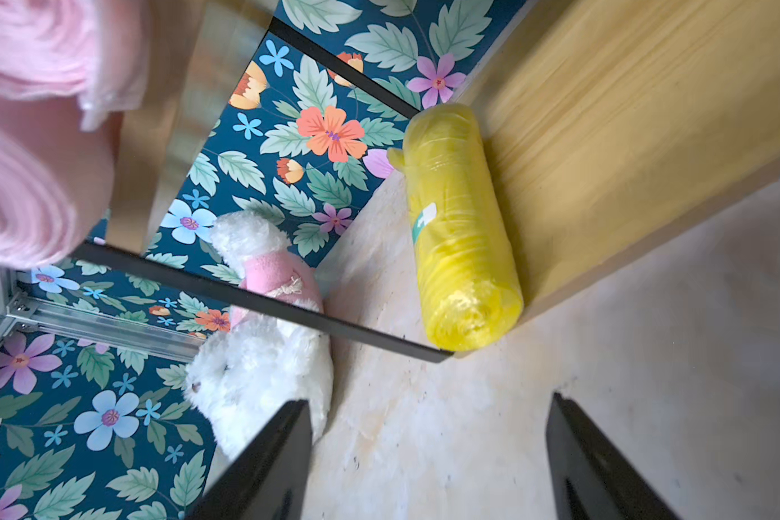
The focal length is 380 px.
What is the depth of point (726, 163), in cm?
12.9
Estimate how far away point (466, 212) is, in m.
0.182
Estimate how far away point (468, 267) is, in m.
0.161
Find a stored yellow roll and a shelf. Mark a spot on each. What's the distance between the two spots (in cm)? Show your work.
Stored yellow roll: pixel (460, 238), depth ~ 17.1 cm
Shelf: pixel (679, 82), depth ~ 15.6 cm
Gap in the image plane ~ 10.7 cm
Depth gap = 17.1 - 15.6 = 1.5 cm
Total distance = sqrt(gap in the image plane**2 + depth gap**2) = sqrt(10.7**2 + 1.5**2) = 10.8 cm
